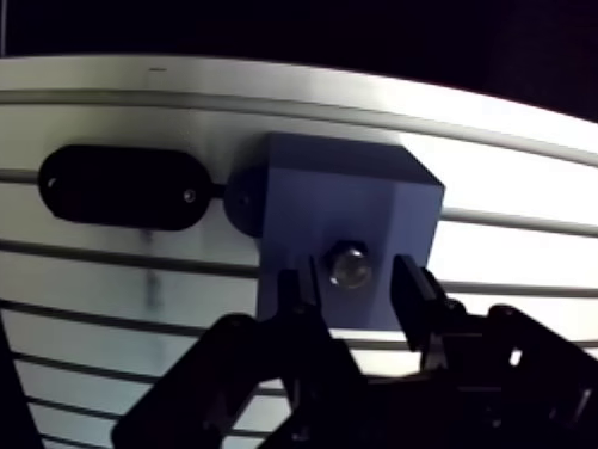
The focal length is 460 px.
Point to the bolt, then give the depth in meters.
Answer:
(350, 265), 0.187 meters

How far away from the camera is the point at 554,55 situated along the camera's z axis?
0.231 metres

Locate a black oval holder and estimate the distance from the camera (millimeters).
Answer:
(123, 185), 237 millimeters

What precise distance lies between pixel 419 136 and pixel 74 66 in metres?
0.197

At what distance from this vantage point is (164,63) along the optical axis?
0.738ft

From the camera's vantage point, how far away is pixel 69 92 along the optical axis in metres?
0.232

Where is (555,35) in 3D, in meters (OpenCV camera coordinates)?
(0.155, -0.113, 0.226)

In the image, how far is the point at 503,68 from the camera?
0.234 m

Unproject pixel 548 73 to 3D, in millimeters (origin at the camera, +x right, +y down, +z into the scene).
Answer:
(151, -90, 235)

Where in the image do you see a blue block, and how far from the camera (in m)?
(350, 209), 0.187 m

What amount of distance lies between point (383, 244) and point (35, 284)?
0.233 metres

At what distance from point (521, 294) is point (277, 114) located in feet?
0.684

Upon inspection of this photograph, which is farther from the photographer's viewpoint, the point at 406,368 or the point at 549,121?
the point at 406,368

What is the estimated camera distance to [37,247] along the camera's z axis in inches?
10.61

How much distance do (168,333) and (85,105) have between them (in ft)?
0.517

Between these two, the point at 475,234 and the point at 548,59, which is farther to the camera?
the point at 475,234

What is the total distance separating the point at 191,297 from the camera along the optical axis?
282mm

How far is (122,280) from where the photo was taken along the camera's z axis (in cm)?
27.5

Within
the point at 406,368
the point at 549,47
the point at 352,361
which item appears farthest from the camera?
the point at 406,368

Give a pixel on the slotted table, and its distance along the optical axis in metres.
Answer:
(535, 155), 0.254 metres

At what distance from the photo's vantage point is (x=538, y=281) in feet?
0.953
